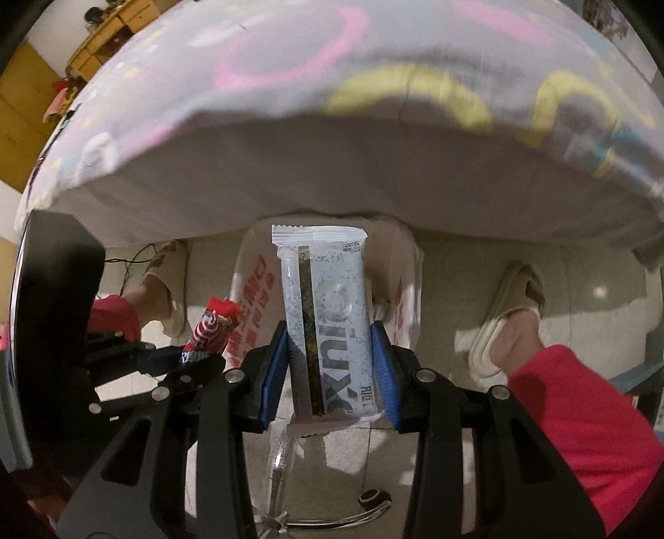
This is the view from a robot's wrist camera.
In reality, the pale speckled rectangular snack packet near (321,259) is 0.04 meters wide.
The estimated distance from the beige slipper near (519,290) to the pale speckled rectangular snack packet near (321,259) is 0.45 meters.
